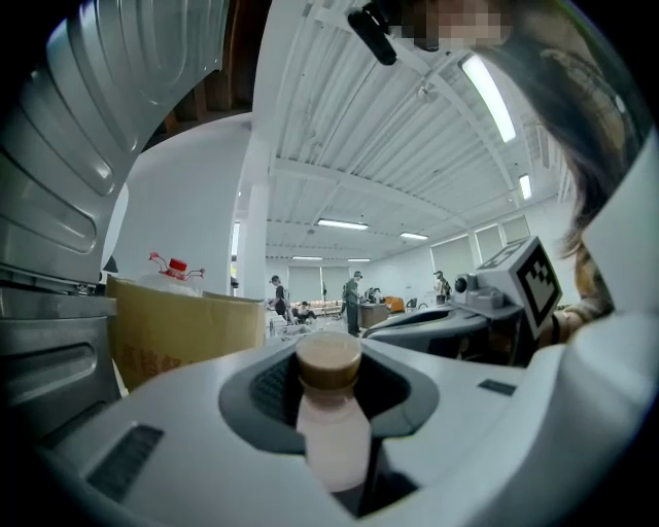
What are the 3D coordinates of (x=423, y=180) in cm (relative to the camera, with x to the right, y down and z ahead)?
(165.1, -144.0, 224.2)

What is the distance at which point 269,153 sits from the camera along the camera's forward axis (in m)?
1.416

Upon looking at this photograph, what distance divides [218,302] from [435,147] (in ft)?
8.795

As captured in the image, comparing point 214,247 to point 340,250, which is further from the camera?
point 340,250

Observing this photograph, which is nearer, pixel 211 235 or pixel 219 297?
pixel 219 297

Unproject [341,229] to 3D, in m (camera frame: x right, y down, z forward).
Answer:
(0.327, -0.850, 3.700)

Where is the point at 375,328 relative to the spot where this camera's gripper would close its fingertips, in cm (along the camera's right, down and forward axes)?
(3.7, 0.9, 2.9)

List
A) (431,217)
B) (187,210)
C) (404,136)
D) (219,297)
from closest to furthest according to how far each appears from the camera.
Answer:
(219,297) → (187,210) → (404,136) → (431,217)

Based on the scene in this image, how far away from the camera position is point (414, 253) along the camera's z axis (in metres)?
4.592

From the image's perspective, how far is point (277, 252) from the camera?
4078 millimetres

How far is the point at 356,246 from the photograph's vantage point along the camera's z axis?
15.111 feet

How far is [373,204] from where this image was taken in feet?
9.643

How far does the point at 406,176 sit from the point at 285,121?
1937 millimetres

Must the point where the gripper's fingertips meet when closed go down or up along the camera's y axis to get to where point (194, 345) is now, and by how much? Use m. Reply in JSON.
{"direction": "down", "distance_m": 0.169}

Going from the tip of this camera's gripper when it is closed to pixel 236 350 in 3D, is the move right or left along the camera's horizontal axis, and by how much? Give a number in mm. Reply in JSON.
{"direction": "left", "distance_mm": 266}

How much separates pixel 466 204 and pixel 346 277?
3764mm

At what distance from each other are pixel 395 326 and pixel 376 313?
364.8 cm

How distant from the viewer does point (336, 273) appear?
179.65 inches

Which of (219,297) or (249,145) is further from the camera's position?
(249,145)

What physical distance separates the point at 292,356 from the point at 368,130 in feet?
6.928

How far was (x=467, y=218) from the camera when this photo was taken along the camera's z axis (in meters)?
3.454

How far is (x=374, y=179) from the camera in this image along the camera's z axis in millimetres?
2266

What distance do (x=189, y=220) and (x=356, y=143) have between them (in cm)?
190.0

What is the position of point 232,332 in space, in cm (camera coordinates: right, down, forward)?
(-26.8, 19.4, 37.5)

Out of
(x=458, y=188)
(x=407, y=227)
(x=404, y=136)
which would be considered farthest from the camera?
(x=407, y=227)

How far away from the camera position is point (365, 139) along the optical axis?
1.541 meters

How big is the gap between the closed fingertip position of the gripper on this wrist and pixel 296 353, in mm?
41
